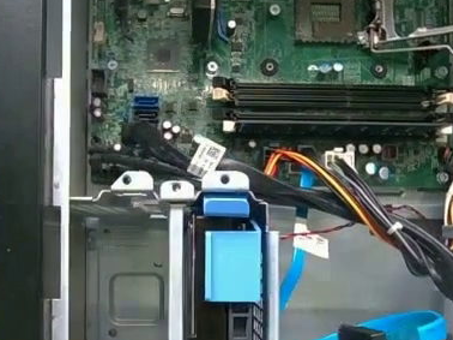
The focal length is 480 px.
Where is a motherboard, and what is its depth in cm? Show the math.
Pixel: (227, 37)
Opposite edges: (90, 62), (450, 62)
Size in the image = 450 - 90 = 360 px
Real size ≈ 24.3 cm
Distance from the camera = focal length · real size / size in the image = 480 · 24.3 / 360 = 32.4 cm
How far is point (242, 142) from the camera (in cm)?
31.6
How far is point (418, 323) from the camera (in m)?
0.153
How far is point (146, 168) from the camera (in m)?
0.261
